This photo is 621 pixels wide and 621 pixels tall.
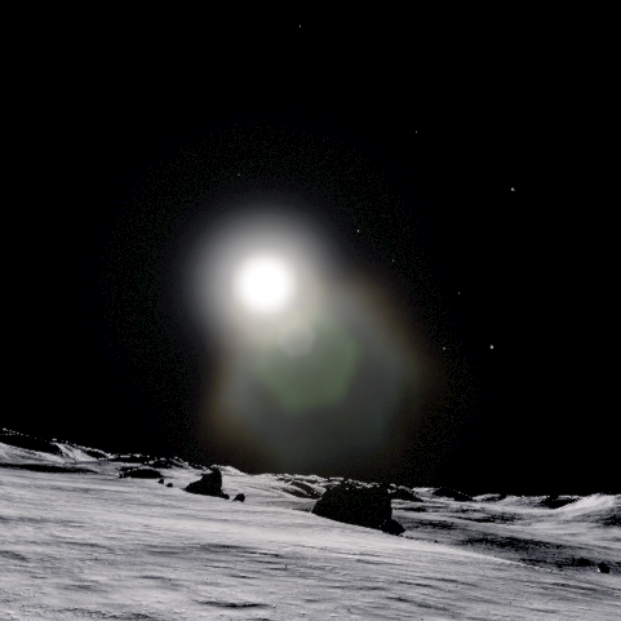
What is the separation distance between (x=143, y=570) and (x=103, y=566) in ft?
3.55

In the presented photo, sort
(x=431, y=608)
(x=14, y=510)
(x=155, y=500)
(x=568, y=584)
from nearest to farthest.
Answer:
1. (x=431, y=608)
2. (x=568, y=584)
3. (x=14, y=510)
4. (x=155, y=500)

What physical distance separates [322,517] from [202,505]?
17642mm

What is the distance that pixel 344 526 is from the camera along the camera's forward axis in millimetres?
43194

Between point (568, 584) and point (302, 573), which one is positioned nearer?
point (302, 573)

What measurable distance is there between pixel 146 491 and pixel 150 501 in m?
23.0

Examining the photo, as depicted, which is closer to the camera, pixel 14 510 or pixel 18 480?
pixel 14 510

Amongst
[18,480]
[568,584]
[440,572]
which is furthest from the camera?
[18,480]

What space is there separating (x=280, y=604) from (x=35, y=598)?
14.5 feet

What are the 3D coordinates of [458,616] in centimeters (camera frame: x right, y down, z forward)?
(308, 655, 849)

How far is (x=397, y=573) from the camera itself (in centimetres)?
1327

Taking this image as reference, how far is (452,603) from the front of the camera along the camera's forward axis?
31.5 ft

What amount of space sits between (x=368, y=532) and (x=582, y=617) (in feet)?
102

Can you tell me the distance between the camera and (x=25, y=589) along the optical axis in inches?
284

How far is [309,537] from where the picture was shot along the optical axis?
81.0ft

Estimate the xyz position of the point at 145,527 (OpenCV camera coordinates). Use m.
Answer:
(-9.54, 12.75, 22.48)

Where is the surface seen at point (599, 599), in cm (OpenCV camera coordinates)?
(954, 983, 1374)

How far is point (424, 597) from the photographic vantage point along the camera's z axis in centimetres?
992

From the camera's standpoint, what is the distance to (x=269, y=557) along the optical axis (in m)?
14.1

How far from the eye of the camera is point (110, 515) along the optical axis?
28789 millimetres

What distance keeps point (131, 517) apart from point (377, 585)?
25.4 meters

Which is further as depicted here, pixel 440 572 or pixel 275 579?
pixel 440 572

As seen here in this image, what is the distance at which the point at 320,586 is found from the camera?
32.5 ft
